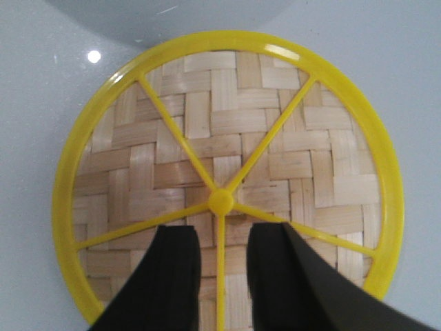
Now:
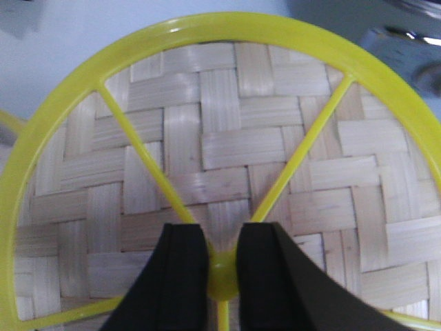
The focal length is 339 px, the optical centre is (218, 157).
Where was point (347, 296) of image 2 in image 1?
on the gripper
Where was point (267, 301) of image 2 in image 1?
on the gripper
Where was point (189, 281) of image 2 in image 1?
on the gripper
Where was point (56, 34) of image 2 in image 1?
out of view
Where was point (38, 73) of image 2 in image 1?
out of view
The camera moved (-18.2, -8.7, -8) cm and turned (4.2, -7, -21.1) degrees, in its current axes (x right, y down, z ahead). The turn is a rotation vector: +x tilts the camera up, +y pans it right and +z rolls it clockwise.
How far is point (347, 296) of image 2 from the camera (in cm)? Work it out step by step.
In image 1: it moves with the camera, so can't triangulate
Depth by eye ≈ 7.3 cm
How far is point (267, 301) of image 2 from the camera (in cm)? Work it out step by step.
In image 1: it moves with the camera, so can't triangulate
Depth by eye ≈ 8.0 cm
